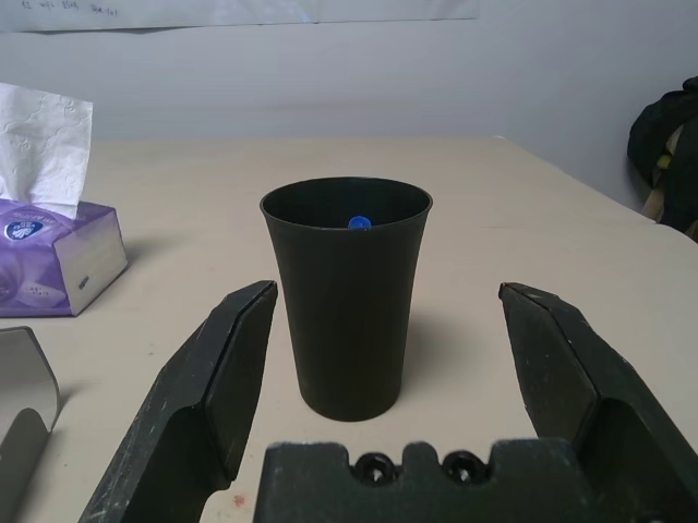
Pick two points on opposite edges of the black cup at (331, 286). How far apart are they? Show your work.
Physical span ≈ 13.0 cm
Edges: (311, 406), (350, 177)
Span in the image = √((350 - 311)² + (406 - 177)²) = 232 px
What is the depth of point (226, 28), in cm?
121.9
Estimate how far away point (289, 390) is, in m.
0.255
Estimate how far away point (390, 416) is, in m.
0.234
